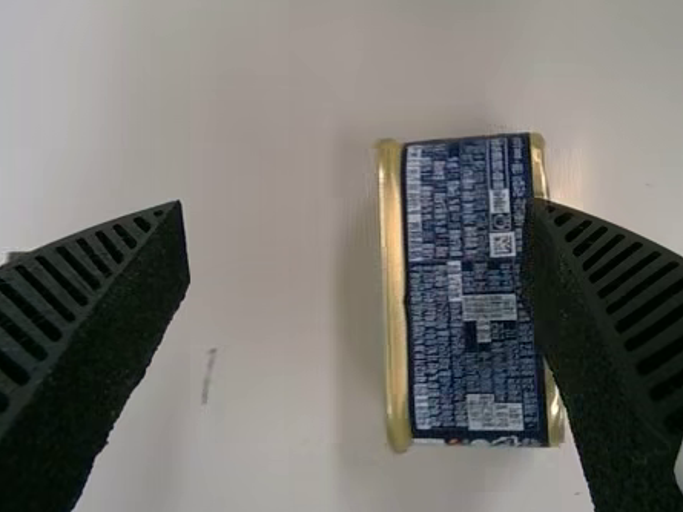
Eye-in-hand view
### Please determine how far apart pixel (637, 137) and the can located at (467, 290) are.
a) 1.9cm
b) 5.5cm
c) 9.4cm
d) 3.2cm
c

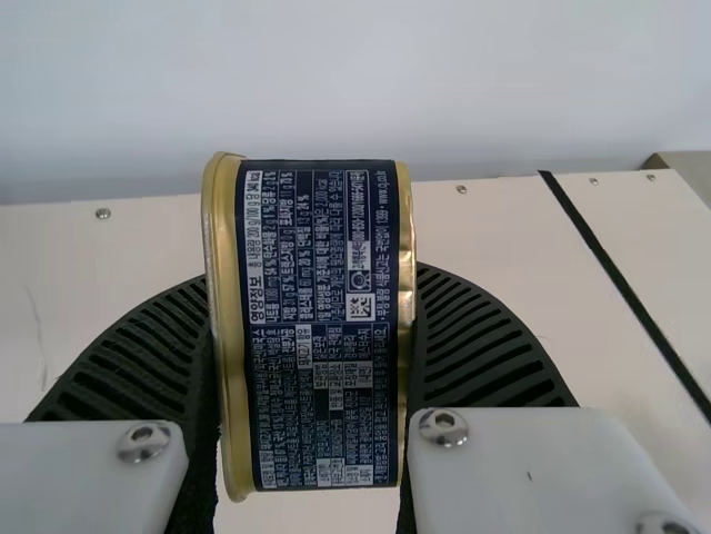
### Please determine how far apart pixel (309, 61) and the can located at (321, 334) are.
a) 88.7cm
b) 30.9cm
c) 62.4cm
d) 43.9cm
d

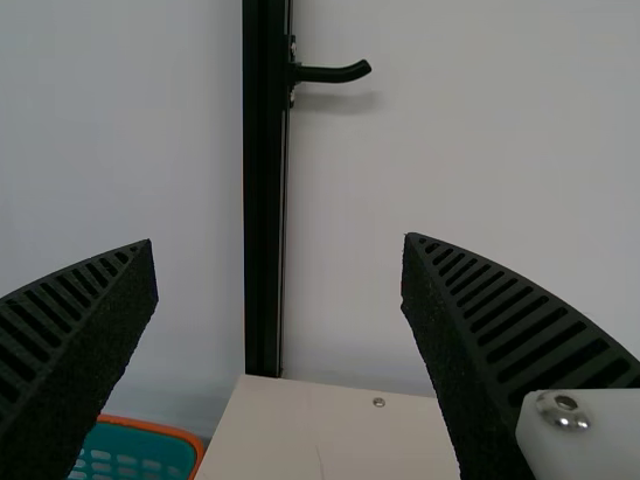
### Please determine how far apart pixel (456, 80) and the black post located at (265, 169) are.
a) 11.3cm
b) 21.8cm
b

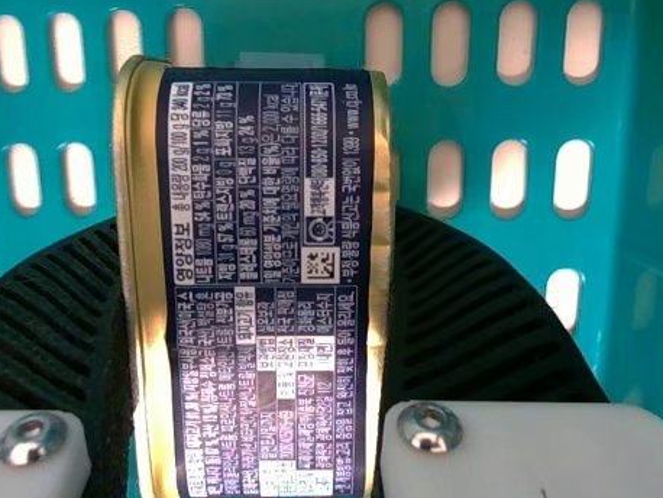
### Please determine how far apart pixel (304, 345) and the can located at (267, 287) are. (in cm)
1.4cm

